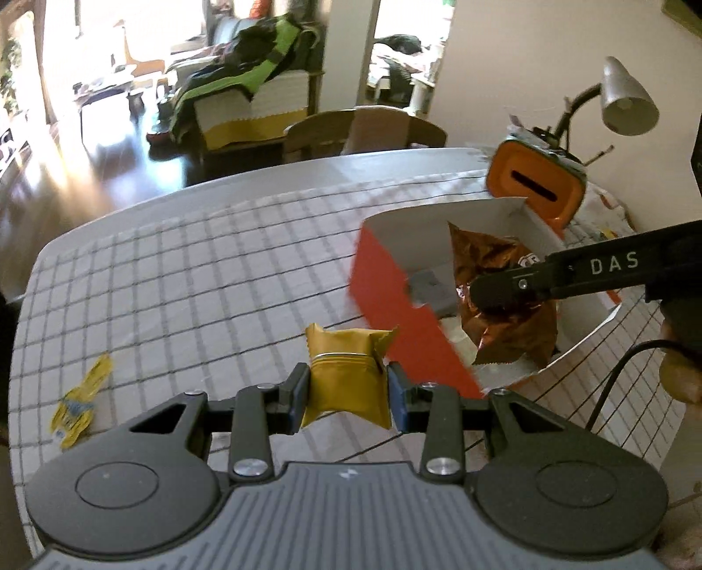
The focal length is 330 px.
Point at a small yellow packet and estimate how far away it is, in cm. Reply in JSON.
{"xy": [349, 375], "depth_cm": 13.4}
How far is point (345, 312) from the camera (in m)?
0.377
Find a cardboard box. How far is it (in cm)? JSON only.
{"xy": [400, 242], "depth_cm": 37.0}
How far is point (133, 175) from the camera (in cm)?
187.9
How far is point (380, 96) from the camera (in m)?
3.107
